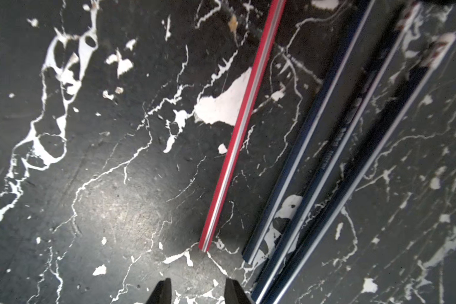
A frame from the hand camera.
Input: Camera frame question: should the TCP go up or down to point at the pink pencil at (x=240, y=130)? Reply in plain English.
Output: In the camera picture, the jaws need to travel toward the pink pencil at (x=240, y=130) by going up.
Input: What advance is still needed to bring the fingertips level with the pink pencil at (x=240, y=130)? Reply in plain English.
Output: Measured along the approach axis, the fingertips are short of the pink pencil at (x=240, y=130) by 5.2 cm.
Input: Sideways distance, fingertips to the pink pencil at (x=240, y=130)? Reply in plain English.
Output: Compared with the fingertips, the pink pencil at (x=240, y=130) sits off to the side by 2.3 cm right.
